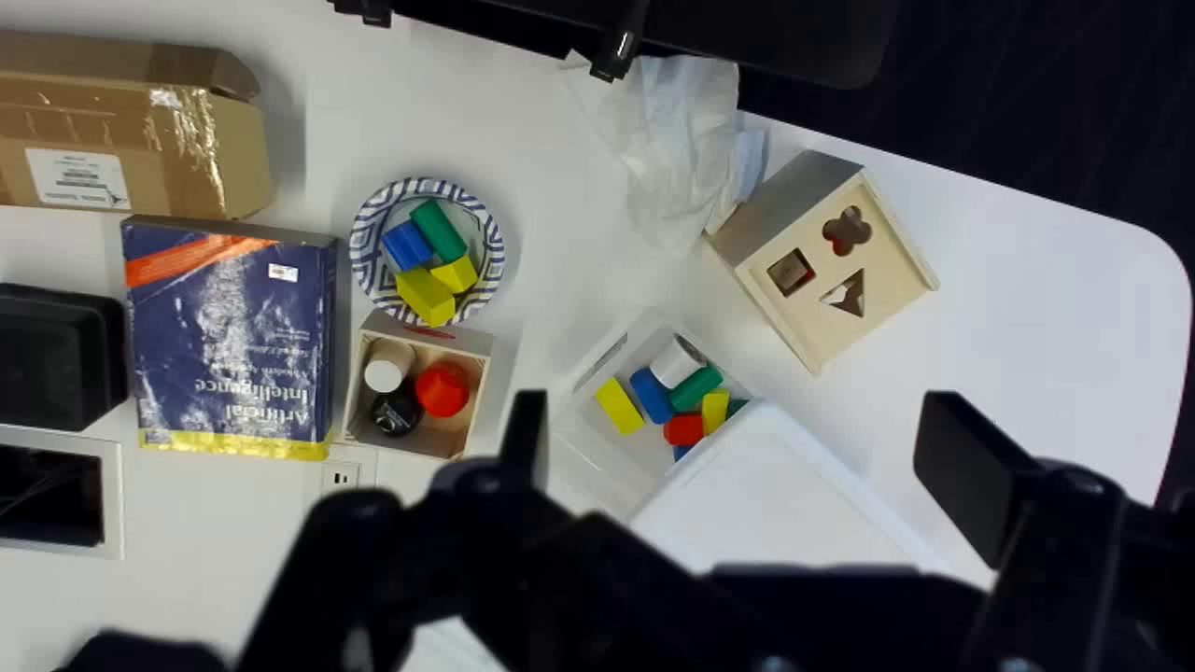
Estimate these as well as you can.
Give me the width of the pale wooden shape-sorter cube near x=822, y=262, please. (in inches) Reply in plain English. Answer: Best guess: 5.6 inches.
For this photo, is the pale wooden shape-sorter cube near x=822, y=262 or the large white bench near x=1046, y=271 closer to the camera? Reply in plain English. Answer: Should be the pale wooden shape-sorter cube.
